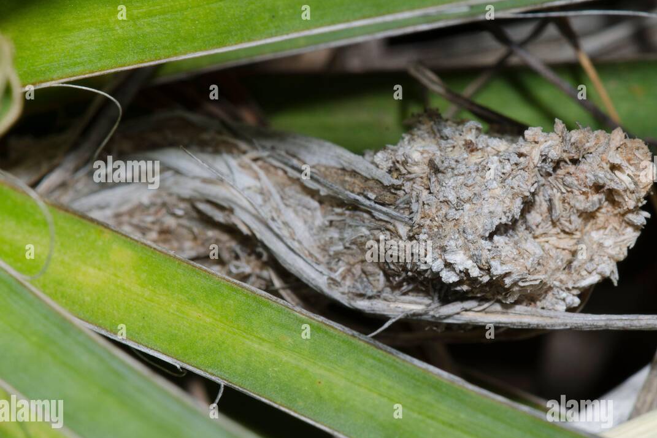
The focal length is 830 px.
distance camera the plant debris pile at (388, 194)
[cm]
~11.4 cm.
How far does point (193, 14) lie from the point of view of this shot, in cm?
~10.3 cm.
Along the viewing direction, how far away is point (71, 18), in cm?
~10.5 cm.
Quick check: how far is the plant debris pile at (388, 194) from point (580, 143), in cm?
~2.6 cm.
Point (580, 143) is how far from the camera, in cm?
~10.9 cm.
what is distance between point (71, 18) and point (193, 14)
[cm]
~1.6 cm.
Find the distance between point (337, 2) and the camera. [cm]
~10.0 cm.
